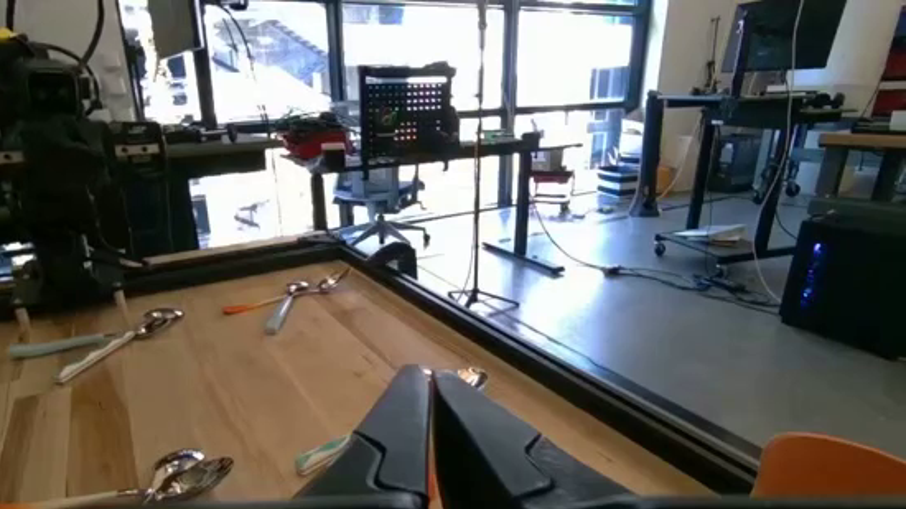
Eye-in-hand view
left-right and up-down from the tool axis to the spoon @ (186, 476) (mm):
left by 147 and down by 183
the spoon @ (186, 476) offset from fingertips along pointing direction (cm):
19.7
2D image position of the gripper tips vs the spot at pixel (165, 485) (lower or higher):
higher
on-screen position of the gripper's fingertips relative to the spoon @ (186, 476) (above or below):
above
